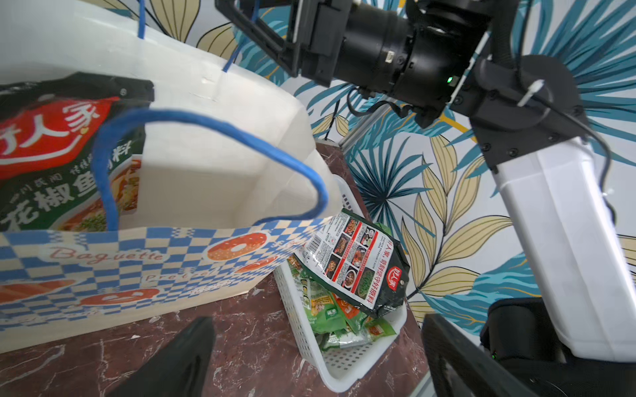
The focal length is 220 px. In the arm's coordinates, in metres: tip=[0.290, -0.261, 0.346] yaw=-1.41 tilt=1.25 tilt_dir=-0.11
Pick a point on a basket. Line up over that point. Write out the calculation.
Basket: pixel (343, 366)
Where the gripper would land: (164, 371)
Offset right in the image ≈ 0.235 m
Offset up in the image ≈ 0.010 m
Image right, in the arm's axes = (cos(yaw), sin(yaw)) = (cos(-1.41), sin(-1.41)) = (0.160, -0.987)
Image up, in the arm's axes = (-sin(yaw), cos(yaw)) = (0.987, 0.160)
Move = offset right · image right + offset up · image up = 0.235 · (0.160, -0.987) + 0.010 · (0.987, 0.160) = (0.047, -0.230) m
New position = tip + move = (0.290, -0.261) + (0.047, -0.230) = (0.337, -0.491) m
Distance to move = √(0.047² + (-0.230)²) = 0.235 m
Lined up before moving (within 0.02 m)? 0.235 ≥ 0.02, so no
